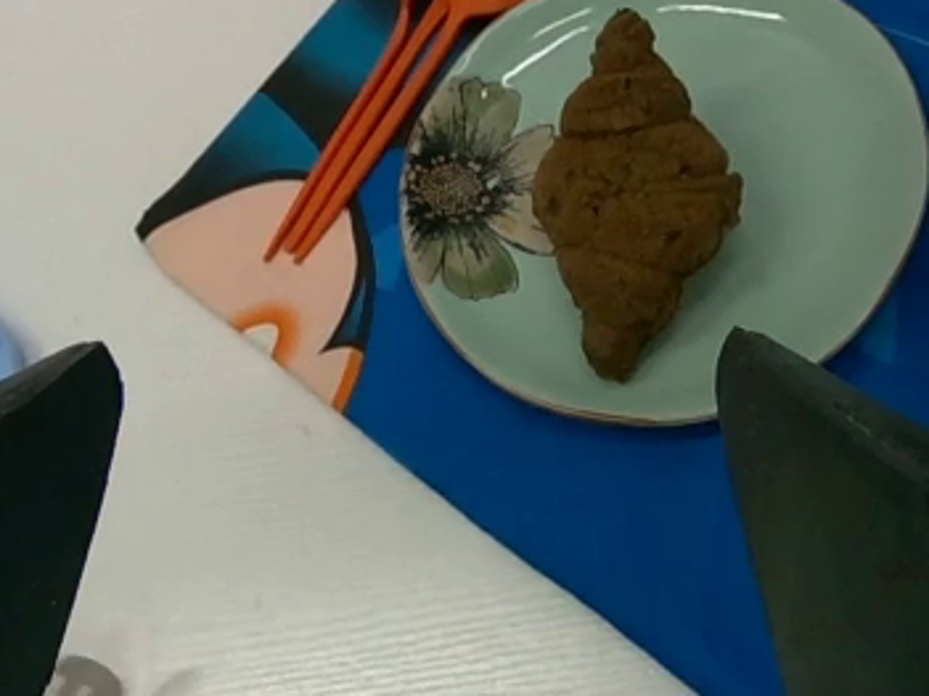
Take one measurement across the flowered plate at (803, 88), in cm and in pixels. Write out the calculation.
Real span ≈ 19.7 cm
Edges: (426, 309), (900, 61)
Apparent span = √((900 - 426)² + (309 - 61)²) = 535 px
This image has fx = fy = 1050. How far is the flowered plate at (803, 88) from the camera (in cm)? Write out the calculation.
Depth = focal length × real span / apparent span = 1050 × 19.7 / 535 = 38.7 cm
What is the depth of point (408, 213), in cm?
42.0
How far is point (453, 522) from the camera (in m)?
0.381
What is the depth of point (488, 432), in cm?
38.7
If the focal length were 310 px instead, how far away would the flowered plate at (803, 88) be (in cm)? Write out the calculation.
Depth = focal length × real span / apparent span = 310 × 19.7 / 535 = 11.4 cm
